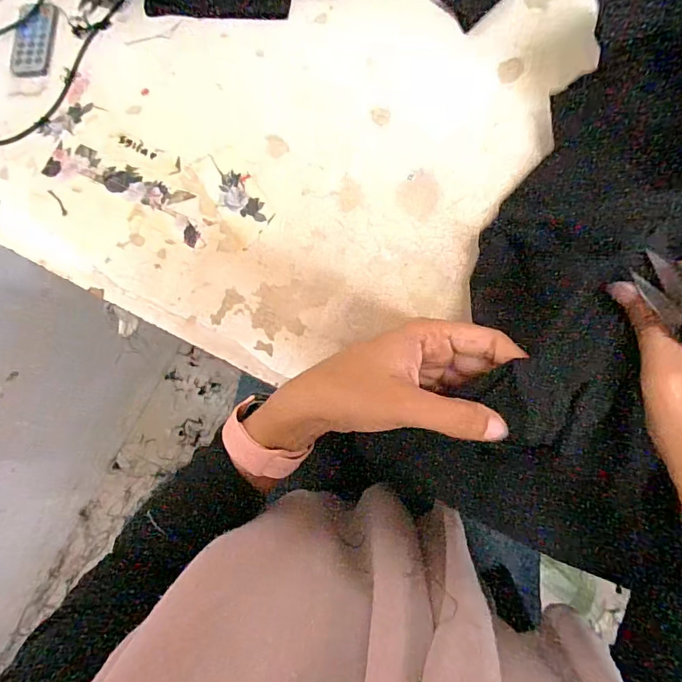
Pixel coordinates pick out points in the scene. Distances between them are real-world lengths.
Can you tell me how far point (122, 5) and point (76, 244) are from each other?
261 mm

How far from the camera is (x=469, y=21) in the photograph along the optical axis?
451 mm

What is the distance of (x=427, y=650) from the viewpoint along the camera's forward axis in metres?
0.20

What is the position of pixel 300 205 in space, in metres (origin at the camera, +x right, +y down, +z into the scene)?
(-0.038, -0.127, 0.428)

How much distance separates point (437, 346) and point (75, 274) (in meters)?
0.35

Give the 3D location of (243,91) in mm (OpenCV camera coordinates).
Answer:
(-97, -248, 457)

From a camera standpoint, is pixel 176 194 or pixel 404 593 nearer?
pixel 404 593

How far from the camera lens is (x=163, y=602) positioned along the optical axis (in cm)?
19.5

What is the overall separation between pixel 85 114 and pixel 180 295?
217mm

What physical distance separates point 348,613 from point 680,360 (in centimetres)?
19.5

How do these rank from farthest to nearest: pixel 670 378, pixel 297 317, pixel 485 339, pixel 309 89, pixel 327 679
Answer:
pixel 309 89
pixel 297 317
pixel 485 339
pixel 670 378
pixel 327 679

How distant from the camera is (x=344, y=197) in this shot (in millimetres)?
428

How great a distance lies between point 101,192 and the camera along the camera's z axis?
0.44 meters

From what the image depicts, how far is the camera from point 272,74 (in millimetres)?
458

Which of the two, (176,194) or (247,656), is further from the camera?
(176,194)

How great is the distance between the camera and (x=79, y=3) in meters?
0.47

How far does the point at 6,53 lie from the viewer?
0.47 metres

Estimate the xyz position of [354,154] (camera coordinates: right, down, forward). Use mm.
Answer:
(13, -176, 435)

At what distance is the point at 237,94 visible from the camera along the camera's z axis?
45.7 centimetres

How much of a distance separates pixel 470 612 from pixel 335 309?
252 millimetres

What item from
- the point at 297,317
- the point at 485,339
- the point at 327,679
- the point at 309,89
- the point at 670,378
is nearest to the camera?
the point at 327,679

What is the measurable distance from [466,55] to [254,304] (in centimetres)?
31.5
